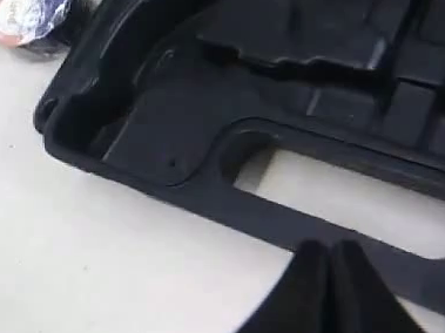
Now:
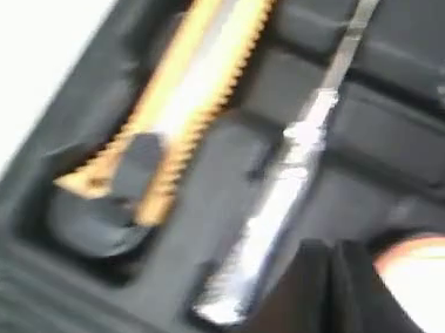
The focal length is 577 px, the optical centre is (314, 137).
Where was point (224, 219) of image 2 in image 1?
out of view
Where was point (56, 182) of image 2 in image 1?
out of view
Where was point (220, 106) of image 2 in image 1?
out of view
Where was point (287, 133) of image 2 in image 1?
out of view
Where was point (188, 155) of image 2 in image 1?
out of view
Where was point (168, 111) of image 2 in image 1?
out of view
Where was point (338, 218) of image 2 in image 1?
out of view
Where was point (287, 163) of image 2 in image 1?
out of view
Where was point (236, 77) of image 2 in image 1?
out of view
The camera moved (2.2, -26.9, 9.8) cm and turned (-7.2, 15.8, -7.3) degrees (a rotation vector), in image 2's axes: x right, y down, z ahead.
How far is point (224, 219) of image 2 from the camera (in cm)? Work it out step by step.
Match in image 1: out of view, so can't triangulate
Depth ≈ 18.5 cm
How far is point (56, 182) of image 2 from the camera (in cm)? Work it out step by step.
Match in image 1: out of view, so can't triangulate
Depth ≈ 19.2 cm
